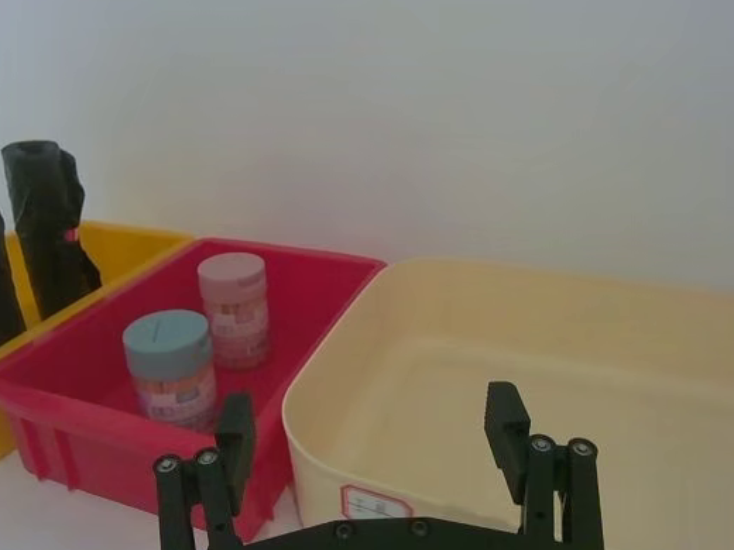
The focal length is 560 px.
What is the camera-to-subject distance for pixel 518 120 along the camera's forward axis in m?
0.45

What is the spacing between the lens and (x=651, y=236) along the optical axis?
18.03 inches

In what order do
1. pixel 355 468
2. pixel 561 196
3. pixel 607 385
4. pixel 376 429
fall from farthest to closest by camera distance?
pixel 561 196 > pixel 607 385 > pixel 376 429 > pixel 355 468

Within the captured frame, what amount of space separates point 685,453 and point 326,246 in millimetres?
340

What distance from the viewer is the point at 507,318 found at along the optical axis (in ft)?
1.46

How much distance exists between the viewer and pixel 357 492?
0.728ft

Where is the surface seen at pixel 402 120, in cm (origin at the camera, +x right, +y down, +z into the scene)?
(3.0, -13.2, 47.8)

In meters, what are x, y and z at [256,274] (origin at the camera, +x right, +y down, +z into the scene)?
(-0.080, 0.000, 0.401)

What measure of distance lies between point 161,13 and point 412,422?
0.42 m

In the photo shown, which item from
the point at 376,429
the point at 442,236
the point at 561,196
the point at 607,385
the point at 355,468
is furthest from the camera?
the point at 442,236

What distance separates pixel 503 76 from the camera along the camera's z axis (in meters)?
0.44

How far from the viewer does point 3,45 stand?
0.56 metres

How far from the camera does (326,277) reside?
0.46 metres

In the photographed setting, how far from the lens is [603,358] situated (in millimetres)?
430

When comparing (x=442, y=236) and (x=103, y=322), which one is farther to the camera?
(x=442, y=236)

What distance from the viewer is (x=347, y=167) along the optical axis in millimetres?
508

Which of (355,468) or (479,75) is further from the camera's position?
(479,75)

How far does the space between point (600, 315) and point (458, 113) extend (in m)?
0.20

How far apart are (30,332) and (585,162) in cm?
42.2

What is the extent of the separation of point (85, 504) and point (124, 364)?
11.8 centimetres

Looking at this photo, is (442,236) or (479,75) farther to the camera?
(442,236)

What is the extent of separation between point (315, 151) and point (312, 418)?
27.8 centimetres

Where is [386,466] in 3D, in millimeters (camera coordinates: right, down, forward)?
(12, 119, 342)
